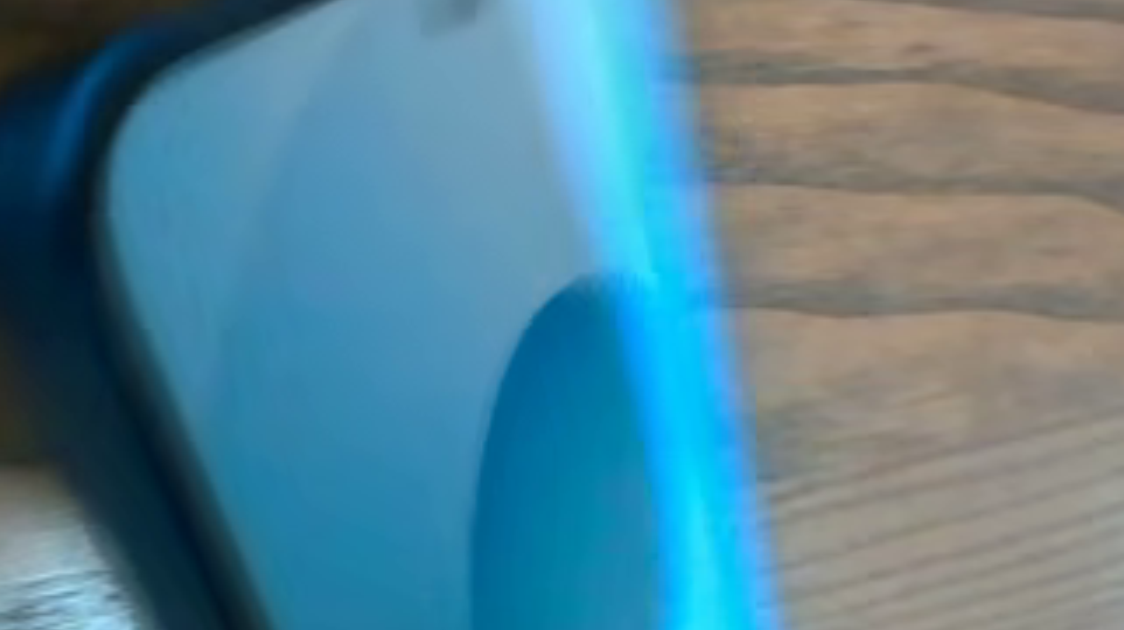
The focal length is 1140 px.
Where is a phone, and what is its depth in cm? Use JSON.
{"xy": [341, 236], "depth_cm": 9.8}
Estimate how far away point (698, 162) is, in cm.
11.9
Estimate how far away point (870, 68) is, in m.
0.123
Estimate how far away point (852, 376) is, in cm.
13.7
